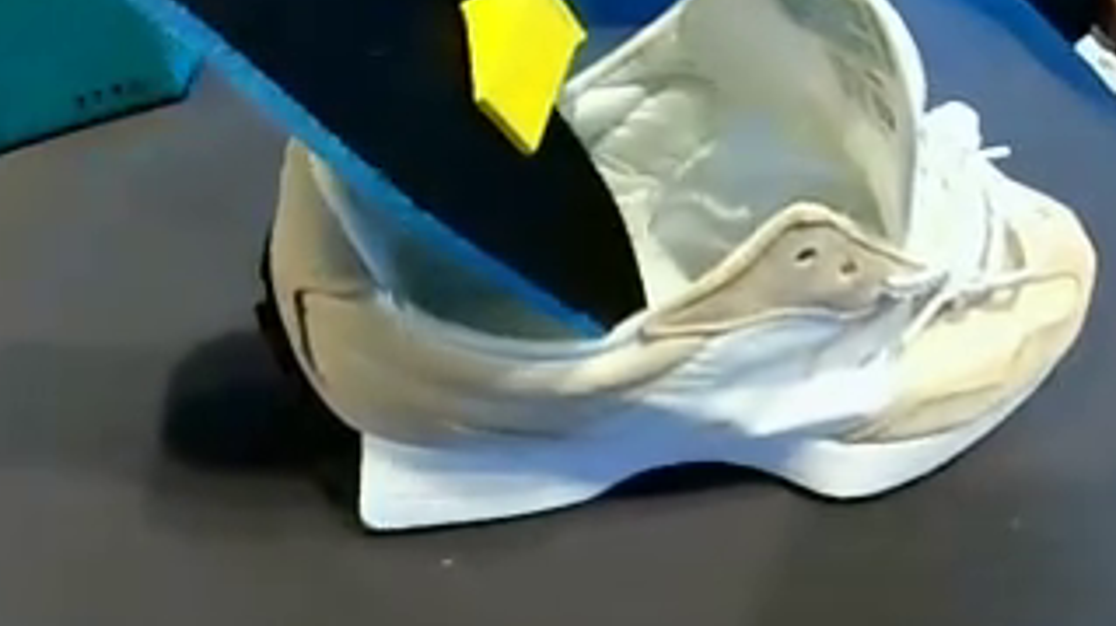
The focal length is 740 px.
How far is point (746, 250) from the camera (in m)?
0.16
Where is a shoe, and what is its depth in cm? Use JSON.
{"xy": [869, 295], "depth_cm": 17.8}
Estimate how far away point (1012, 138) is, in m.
0.37
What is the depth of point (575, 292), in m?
0.15
